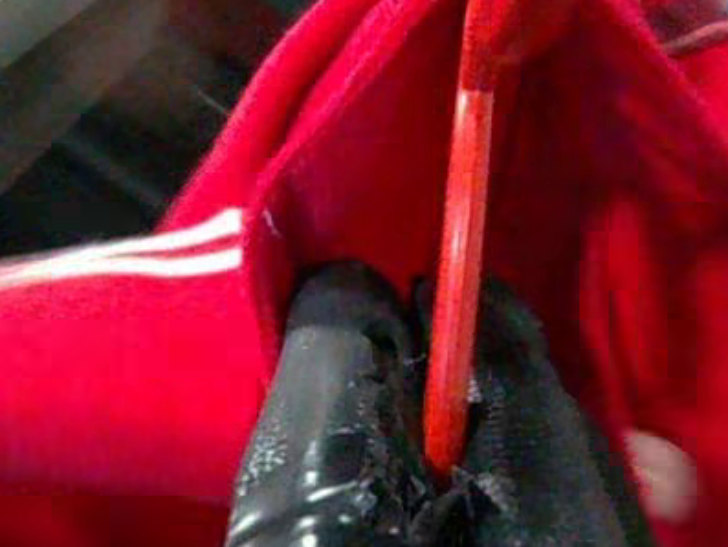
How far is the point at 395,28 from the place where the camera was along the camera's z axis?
0.087 meters

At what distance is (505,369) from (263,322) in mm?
29

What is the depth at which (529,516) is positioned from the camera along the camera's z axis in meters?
0.058

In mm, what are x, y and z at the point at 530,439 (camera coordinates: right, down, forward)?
(14, 14, 63)

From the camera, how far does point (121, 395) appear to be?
0.092 m

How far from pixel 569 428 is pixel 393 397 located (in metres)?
0.015

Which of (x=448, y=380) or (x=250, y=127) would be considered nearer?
(x=448, y=380)

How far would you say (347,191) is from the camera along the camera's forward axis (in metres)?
0.095

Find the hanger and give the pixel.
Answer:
[477, 142]

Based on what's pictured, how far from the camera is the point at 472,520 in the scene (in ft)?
0.197

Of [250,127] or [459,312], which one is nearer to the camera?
[459,312]

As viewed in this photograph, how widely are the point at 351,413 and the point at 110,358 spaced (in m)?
0.043

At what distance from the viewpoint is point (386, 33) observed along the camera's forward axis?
0.287 feet

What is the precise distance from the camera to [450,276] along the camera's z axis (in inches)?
2.90

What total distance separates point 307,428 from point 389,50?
47 millimetres

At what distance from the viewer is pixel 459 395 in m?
0.066

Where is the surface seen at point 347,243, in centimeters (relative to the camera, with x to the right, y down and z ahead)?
(-0.2, -0.4, 9.9)
